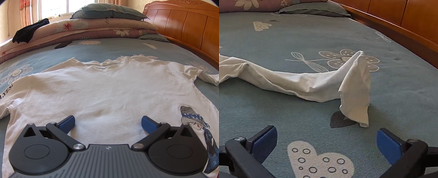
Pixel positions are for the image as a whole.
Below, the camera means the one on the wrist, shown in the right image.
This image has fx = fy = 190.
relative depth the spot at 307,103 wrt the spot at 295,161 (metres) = 0.096
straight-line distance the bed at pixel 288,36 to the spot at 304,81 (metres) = 0.321
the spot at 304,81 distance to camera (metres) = 0.306
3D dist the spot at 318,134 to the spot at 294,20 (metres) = 0.674
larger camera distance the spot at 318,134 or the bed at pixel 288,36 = bed at pixel 288,36
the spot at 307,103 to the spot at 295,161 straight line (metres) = 0.113
